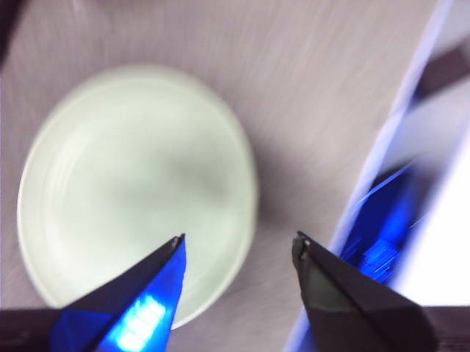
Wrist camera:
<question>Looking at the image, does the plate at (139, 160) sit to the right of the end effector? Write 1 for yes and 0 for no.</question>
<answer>0</answer>
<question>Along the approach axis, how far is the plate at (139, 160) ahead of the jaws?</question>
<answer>165 millimeters.</answer>
